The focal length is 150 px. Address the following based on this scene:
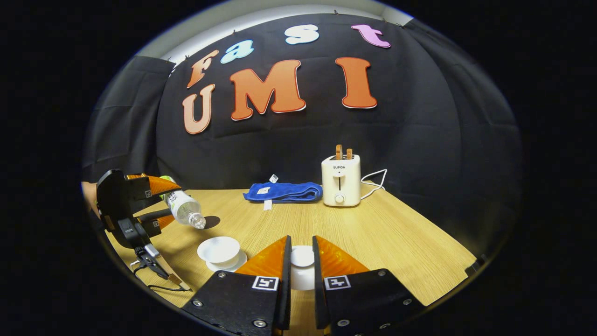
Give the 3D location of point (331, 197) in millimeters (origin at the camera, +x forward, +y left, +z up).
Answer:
(442, -97, -88)

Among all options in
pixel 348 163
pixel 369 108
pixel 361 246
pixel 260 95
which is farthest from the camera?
pixel 260 95

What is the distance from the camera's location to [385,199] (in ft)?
1.398

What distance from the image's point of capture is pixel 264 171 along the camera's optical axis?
695 millimetres

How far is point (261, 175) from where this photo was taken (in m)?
0.702

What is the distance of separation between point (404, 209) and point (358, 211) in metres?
0.142

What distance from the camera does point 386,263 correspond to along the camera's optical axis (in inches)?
6.79

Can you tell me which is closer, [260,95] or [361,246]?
[361,246]

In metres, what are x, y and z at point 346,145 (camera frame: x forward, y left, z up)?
(0.590, -0.194, 0.122)

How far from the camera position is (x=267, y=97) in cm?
58.2

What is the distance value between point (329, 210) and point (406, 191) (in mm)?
417

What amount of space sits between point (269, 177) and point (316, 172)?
0.224 metres

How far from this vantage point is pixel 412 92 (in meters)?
0.420

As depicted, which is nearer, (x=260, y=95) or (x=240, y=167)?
(x=260, y=95)

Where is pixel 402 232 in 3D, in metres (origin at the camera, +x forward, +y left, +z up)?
(0.245, -0.226, -0.152)

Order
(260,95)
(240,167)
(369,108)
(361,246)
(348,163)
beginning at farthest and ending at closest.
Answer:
(240,167) > (260,95) > (369,108) > (348,163) > (361,246)

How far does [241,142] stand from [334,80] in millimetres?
531

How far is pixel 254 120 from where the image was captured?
62.8cm

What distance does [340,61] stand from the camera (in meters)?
0.464

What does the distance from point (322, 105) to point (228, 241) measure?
602mm

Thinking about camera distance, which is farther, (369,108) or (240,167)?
(240,167)

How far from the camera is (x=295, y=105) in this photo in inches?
22.56

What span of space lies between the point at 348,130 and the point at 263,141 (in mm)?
377
